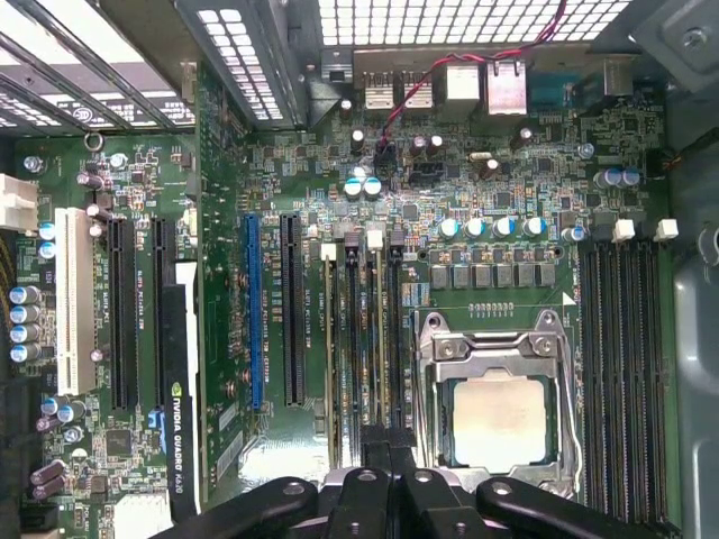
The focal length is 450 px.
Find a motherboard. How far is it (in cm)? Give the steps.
Position in the image: (453, 281)
Endpoints: (23, 307), (670, 289)
Size in pixels = sqrt((670 - 23)**2 + (307 - 289)**2) = 647 px
Real size ~ 31.2 cm
Distance = focal length * real size / size in pixels = 450 * 31.2 / 647 = 21.7 cm
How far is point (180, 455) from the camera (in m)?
0.14
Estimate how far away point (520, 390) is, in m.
0.21
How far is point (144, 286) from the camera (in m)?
0.21
